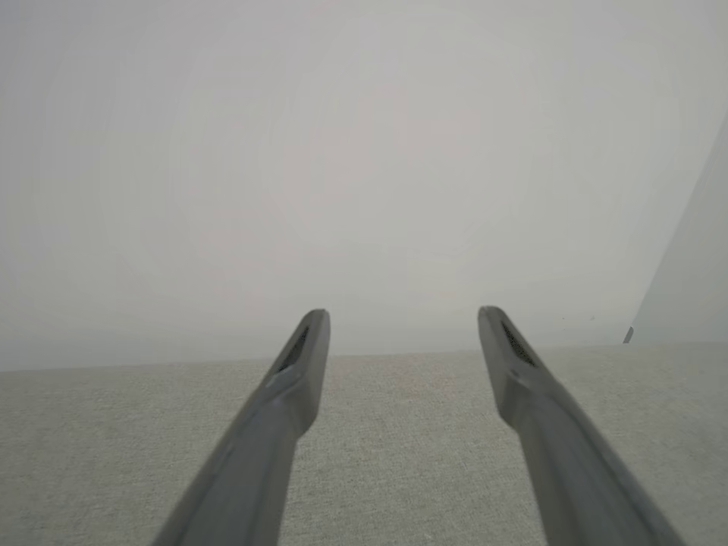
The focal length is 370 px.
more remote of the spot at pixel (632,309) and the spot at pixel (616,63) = The spot at pixel (632,309).
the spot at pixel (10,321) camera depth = 43.9 cm.
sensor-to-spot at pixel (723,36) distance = 45.5 cm.
